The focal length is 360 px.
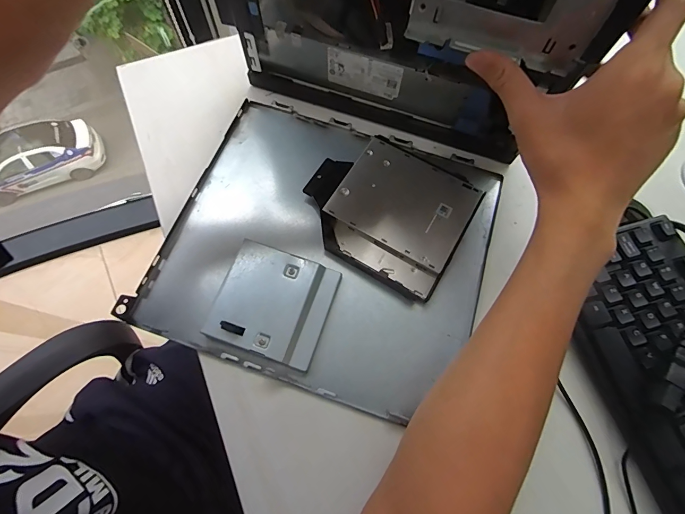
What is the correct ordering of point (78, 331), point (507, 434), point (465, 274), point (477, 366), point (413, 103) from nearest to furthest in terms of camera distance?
point (507, 434) → point (477, 366) → point (465, 274) → point (413, 103) → point (78, 331)

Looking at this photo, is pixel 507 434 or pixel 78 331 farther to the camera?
pixel 78 331

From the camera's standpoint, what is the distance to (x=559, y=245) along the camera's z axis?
0.221 metres

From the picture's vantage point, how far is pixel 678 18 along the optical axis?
0.202 metres

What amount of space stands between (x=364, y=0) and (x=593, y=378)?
0.400 metres

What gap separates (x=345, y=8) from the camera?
351mm

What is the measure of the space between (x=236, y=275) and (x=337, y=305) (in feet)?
0.315

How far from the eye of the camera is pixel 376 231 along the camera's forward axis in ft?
1.122

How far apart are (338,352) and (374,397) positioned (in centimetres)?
4.8

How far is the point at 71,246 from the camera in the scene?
111.6cm

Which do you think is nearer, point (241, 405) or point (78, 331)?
point (241, 405)

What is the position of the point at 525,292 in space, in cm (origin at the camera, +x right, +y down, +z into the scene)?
(11.7, 2.3, 22.8)

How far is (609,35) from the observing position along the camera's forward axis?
0.240 m

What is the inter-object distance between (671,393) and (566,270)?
0.149 m

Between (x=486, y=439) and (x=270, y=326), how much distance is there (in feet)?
0.596

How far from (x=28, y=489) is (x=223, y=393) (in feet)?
0.418

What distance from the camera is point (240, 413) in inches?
11.53

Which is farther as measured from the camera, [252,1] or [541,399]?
[252,1]

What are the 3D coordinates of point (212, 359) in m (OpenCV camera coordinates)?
(-0.113, 0.088, 0.308)

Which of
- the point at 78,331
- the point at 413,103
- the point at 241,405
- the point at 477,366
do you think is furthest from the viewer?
the point at 78,331

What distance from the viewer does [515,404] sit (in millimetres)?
206

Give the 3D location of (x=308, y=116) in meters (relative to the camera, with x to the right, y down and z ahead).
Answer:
(-0.039, -0.160, 0.404)

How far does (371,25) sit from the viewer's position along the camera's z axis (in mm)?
342
